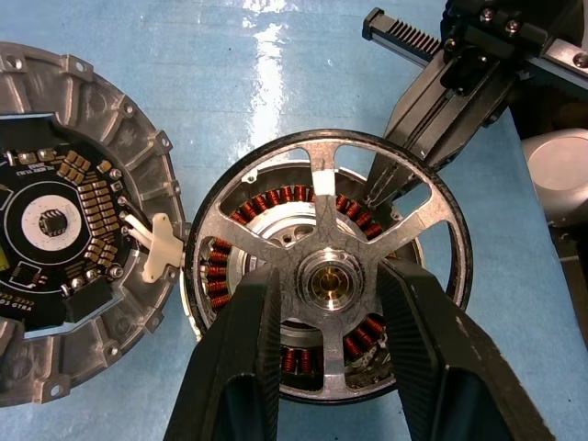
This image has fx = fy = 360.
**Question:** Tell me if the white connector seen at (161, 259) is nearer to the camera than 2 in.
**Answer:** No

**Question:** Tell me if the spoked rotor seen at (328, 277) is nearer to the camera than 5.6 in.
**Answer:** Yes

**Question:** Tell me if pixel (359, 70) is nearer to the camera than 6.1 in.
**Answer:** No

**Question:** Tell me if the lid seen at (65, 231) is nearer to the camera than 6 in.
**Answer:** Yes

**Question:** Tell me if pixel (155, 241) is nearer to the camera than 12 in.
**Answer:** Yes

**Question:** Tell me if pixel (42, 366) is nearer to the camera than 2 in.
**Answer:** No

